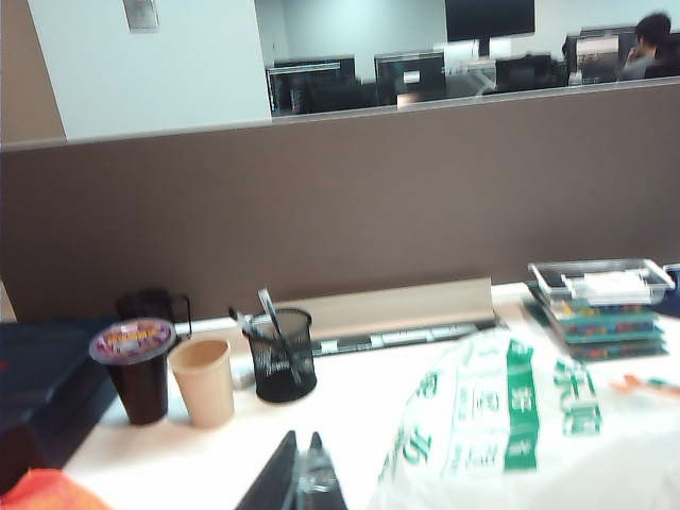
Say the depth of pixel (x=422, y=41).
483.2 cm
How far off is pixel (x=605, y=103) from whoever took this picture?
74.0 cm
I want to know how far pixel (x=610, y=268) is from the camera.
74.5 cm
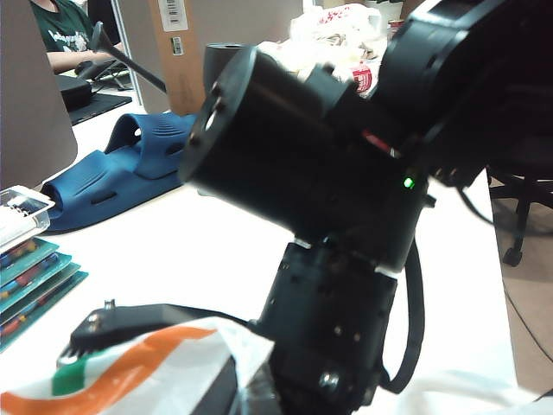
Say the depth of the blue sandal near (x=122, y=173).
58.7 cm
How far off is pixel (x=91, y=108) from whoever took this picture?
105.7 cm
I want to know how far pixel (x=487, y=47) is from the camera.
14.7 cm
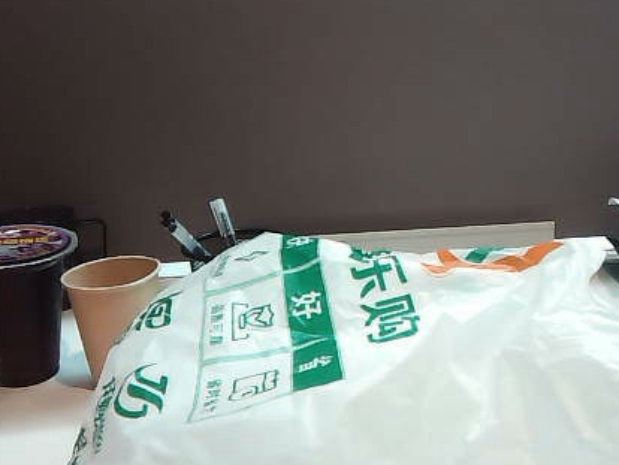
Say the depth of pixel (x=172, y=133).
75.0 cm
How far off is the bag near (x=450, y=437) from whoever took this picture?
27.0 cm
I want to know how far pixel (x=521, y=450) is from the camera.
25.8 cm
